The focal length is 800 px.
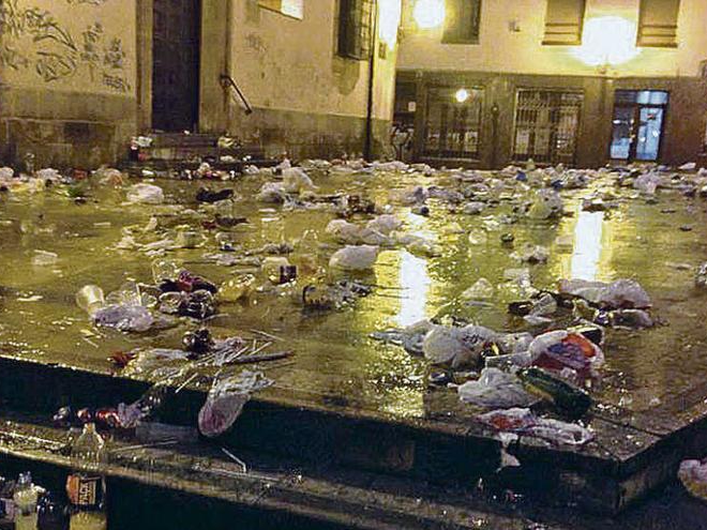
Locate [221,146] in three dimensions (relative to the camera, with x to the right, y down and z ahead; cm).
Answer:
(-222, -200, 1339)

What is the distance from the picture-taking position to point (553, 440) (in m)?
2.25

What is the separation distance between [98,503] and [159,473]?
198 mm

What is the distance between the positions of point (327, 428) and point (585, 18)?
23949 millimetres

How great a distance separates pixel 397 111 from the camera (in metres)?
26.1

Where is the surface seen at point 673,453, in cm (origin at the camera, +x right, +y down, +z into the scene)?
(93, 55, 239)

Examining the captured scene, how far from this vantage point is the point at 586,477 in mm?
2169

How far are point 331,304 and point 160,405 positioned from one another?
4.55 feet

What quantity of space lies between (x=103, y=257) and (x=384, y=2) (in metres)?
17.1

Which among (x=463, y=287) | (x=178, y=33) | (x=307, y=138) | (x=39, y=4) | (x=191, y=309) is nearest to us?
(x=191, y=309)

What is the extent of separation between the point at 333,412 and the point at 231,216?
4712mm

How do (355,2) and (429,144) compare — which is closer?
(355,2)

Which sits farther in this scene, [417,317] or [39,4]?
[39,4]

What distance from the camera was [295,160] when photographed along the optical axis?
667 inches

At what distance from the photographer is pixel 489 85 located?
81.0 feet

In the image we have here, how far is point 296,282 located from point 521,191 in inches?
299

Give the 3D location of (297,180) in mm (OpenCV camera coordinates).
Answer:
(-676, -1015, 9613)

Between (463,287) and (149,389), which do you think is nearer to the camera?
(149,389)

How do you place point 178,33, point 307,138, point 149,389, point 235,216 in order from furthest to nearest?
point 307,138, point 178,33, point 235,216, point 149,389

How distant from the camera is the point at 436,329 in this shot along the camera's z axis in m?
3.04

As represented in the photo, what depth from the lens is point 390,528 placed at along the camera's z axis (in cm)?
208

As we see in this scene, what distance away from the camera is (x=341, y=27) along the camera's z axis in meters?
18.6

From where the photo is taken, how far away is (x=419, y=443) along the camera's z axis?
233cm
